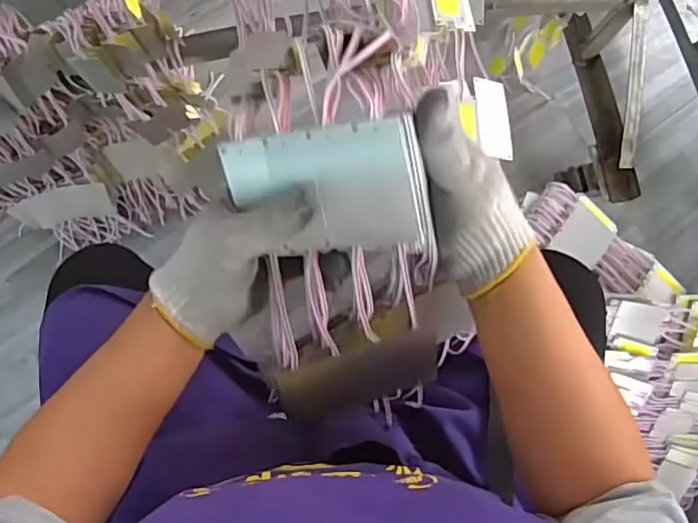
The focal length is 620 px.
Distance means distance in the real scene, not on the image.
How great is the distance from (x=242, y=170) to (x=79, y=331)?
0.293 metres

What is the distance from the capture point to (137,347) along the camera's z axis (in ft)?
1.236

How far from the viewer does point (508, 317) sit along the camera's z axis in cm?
40.6

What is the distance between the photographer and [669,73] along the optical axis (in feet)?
3.371

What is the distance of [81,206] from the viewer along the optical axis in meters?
0.855

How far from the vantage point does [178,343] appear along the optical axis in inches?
15.47

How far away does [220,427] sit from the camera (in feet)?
1.743

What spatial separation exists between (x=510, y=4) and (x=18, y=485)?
2.325 feet

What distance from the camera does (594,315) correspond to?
62.3cm

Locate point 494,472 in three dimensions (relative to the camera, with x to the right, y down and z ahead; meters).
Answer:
(0.128, 0.185, 0.510)

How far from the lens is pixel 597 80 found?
0.894m

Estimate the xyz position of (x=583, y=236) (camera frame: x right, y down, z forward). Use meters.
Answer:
(0.342, -0.036, 0.855)

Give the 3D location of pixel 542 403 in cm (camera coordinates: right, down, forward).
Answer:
(13.0, 9.5, 39.3)

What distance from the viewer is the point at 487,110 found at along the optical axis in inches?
20.13
